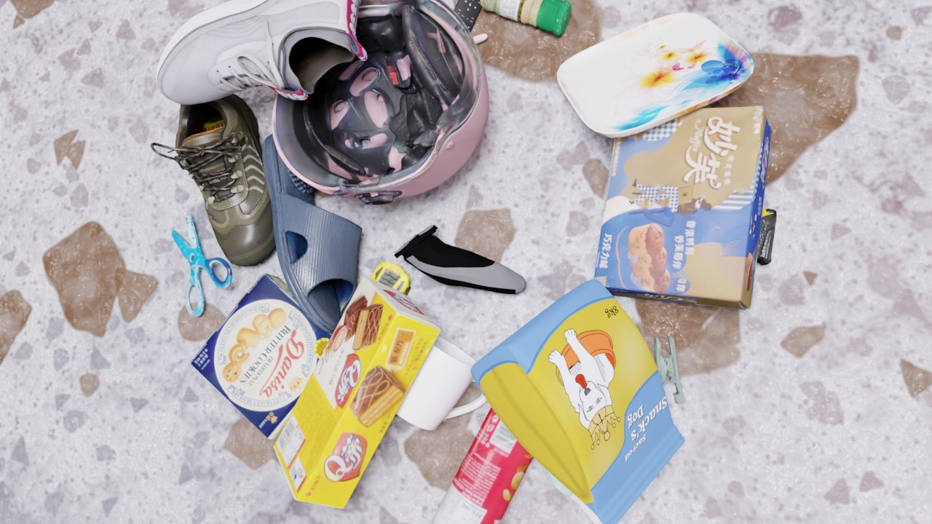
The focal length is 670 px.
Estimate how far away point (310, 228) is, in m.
0.757
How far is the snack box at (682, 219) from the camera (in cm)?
72.6
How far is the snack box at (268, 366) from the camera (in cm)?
81.6
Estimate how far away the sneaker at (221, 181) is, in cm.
80.9
